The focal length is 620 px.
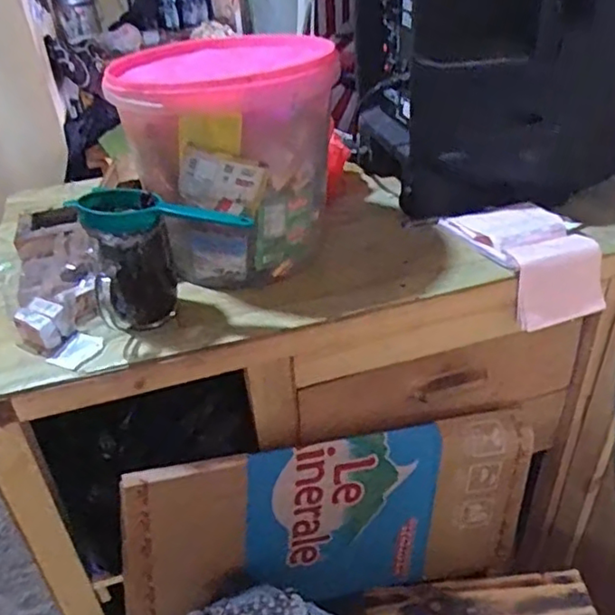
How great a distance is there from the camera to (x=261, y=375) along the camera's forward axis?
0.685 m

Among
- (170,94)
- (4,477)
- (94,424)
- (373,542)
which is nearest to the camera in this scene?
(170,94)

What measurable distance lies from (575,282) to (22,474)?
659mm

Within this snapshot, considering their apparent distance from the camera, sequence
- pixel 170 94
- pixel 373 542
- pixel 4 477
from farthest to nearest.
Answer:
pixel 373 542 > pixel 4 477 > pixel 170 94

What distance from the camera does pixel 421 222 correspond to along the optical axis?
32.54 inches

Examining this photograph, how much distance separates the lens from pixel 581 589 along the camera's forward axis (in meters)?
0.812

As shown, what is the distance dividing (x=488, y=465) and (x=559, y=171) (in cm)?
38.6

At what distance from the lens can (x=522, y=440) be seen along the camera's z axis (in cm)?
80.5

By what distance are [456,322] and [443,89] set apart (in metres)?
0.277

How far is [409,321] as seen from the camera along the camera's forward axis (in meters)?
0.698

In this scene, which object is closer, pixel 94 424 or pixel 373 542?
pixel 94 424

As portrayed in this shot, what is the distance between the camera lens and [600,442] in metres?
0.883

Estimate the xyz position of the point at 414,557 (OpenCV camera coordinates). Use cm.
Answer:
(14.3, 33.5, 82.8)

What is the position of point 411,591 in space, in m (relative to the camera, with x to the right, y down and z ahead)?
(0.137, 0.375, 0.816)

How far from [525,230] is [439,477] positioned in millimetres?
334

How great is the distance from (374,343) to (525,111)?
1.091ft

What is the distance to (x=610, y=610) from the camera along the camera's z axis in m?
0.940

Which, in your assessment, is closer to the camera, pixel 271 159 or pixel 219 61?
pixel 271 159

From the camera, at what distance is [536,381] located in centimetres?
85.8

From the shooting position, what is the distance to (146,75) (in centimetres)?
69.3

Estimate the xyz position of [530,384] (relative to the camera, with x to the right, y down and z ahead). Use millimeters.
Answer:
(308, 107, 856)

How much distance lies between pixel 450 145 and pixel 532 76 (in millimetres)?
119

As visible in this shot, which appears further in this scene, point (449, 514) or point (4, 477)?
point (449, 514)
